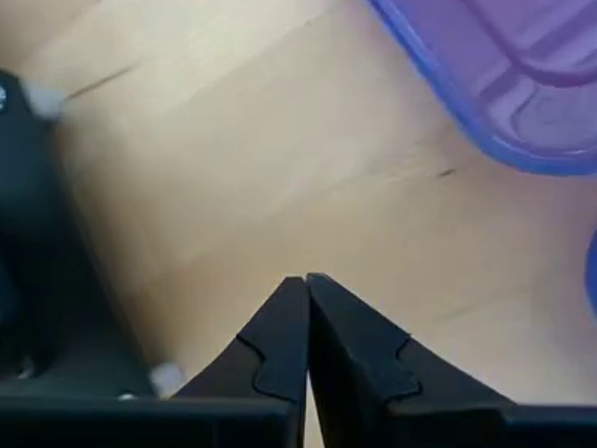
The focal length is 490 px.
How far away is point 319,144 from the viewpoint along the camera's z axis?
16.4cm

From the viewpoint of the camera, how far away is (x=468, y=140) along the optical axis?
15.6cm

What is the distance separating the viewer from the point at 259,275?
0.553ft

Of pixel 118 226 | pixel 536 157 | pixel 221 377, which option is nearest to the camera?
pixel 221 377

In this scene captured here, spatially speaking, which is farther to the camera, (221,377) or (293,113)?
(293,113)

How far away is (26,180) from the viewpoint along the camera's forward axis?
6.12 inches

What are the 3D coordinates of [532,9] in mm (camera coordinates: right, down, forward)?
(68, -63, 152)

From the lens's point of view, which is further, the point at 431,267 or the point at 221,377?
the point at 431,267

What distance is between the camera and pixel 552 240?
15.3 centimetres

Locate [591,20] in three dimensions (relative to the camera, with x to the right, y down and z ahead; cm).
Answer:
(8.4, -5.9, 14.9)

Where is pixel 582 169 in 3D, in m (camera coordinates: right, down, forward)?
(0.081, -0.016, 0.151)

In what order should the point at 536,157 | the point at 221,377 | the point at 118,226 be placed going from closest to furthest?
the point at 221,377 < the point at 536,157 < the point at 118,226

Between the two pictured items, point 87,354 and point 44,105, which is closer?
point 87,354

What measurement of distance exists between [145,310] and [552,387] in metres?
0.133

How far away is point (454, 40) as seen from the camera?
156mm

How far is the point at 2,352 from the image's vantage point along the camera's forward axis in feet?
0.447

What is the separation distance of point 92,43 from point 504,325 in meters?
0.172

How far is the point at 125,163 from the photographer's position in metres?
0.175

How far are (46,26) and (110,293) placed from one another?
108mm

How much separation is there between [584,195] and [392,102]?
0.061 meters

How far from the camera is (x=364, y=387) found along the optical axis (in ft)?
0.213

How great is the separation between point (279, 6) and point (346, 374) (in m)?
0.132

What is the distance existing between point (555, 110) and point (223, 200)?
10.5 cm
